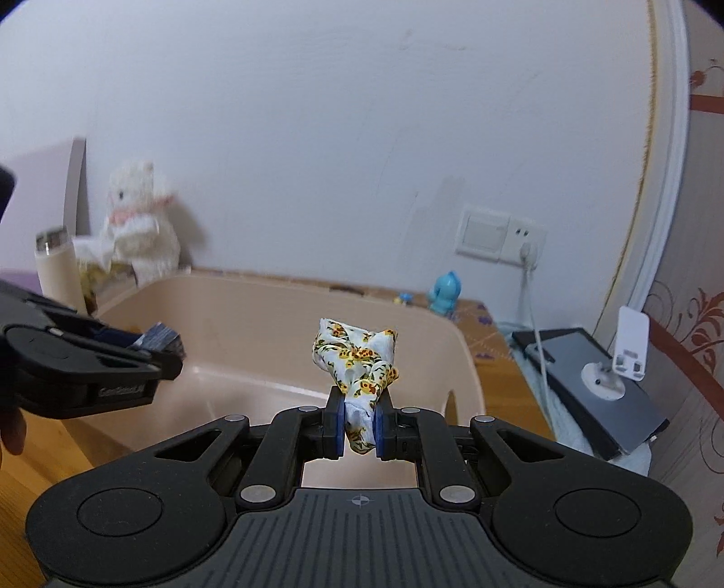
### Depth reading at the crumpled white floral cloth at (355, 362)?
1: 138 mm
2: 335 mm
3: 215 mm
1: 138 mm

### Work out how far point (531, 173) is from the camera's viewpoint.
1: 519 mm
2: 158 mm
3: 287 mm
1: 519 mm

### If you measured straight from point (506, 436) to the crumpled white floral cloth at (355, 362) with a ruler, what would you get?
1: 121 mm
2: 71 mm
2: 71 mm

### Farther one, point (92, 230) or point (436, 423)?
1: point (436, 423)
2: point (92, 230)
2: point (92, 230)

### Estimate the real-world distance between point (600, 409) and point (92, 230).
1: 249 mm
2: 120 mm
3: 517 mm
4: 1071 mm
4: 1071 mm

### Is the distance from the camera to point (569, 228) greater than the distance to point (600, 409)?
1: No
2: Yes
2: Yes

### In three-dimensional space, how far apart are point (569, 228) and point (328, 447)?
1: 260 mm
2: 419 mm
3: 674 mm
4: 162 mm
3: 674 mm

